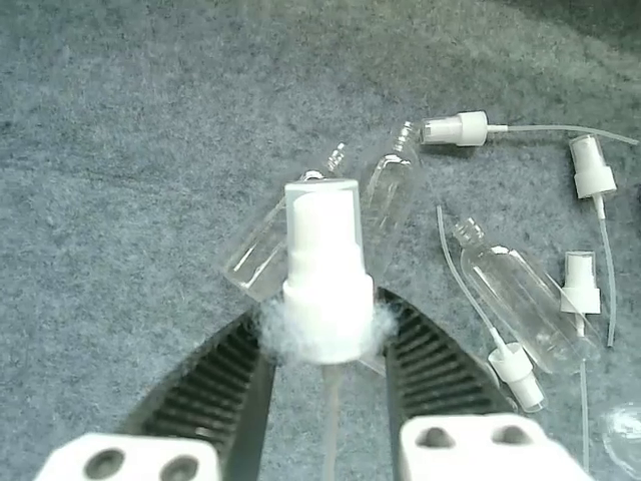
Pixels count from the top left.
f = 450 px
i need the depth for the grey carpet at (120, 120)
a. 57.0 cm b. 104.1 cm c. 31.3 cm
c.
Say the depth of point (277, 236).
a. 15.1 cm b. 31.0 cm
b.
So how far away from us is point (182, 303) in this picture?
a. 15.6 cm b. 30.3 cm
b.
